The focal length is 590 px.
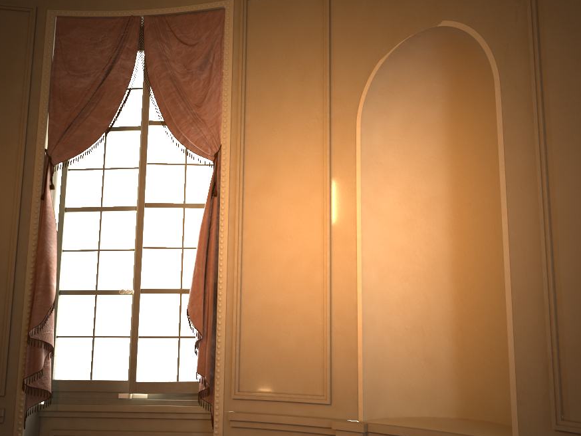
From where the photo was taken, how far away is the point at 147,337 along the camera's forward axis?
4.16m

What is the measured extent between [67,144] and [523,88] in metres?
3.12

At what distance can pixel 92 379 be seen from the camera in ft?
14.0

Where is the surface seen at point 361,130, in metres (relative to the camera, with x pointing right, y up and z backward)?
(0.45, 0.55, -3.67)

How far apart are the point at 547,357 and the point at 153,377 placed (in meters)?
2.64

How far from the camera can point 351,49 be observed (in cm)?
380

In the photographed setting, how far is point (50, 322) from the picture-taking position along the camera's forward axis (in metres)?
4.11

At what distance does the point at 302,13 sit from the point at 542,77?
184cm

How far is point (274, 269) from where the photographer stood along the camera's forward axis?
384cm

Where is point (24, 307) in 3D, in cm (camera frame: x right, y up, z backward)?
(-183, -62, -414)

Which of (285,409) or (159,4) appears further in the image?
(159,4)

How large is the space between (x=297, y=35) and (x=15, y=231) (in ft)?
7.81

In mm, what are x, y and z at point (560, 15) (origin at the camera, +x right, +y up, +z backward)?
(1280, 958, -2762)

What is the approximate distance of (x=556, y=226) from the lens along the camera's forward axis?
2.65m

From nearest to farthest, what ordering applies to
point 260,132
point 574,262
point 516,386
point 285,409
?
point 574,262
point 516,386
point 285,409
point 260,132

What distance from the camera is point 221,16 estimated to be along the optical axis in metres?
4.39

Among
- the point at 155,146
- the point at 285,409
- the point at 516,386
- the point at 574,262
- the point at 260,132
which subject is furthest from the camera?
the point at 155,146

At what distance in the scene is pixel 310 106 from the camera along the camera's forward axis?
12.8 feet

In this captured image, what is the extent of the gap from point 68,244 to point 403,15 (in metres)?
2.88

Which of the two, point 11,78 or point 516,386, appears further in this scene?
point 11,78

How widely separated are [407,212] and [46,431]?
9.72 feet

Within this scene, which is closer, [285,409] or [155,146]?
[285,409]

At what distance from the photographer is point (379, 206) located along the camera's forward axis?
3.67m
